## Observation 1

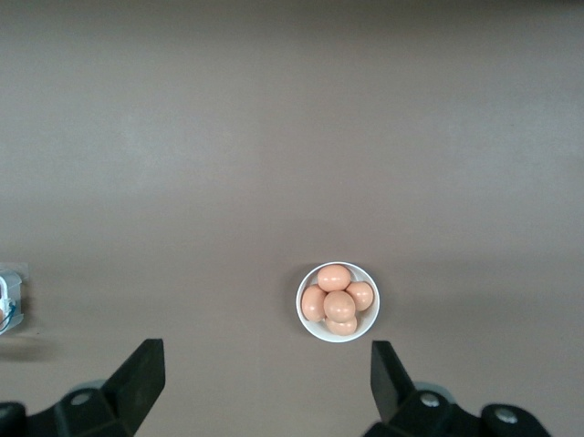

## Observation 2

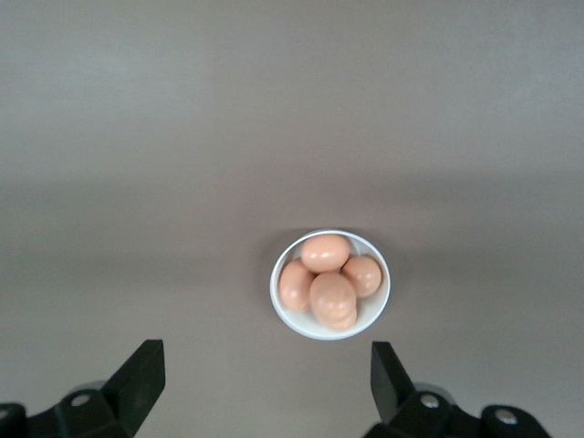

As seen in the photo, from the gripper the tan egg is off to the right.
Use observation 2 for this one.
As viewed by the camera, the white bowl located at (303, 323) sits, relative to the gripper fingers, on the right.
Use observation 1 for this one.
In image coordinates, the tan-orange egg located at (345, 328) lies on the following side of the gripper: right.
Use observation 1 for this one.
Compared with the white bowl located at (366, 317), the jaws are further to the left in the image.
